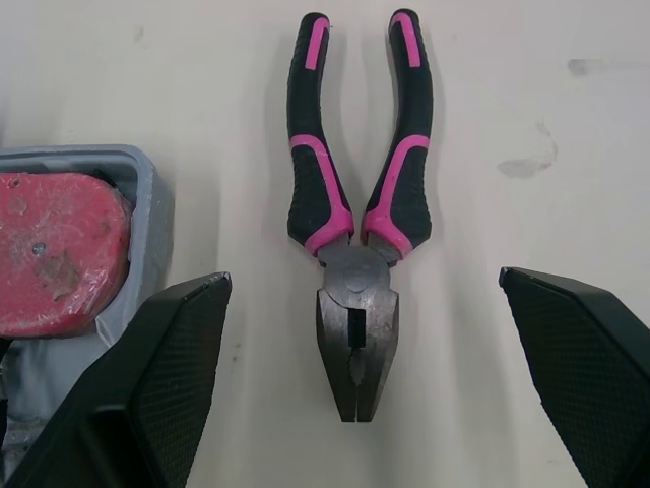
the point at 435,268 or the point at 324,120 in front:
the point at 435,268
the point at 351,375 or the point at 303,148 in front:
the point at 351,375
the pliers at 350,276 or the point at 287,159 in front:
the pliers at 350,276
